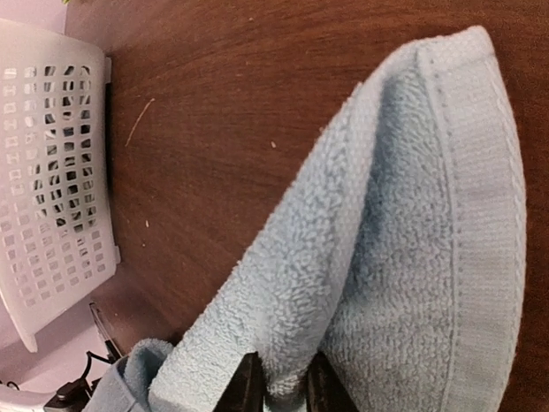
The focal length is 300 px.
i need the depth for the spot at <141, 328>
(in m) 0.249
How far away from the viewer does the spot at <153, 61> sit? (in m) 0.137
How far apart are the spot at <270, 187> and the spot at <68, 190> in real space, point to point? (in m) 0.166
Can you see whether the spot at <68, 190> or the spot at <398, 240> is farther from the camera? spot at <68, 190>
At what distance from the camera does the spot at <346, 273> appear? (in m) 0.069
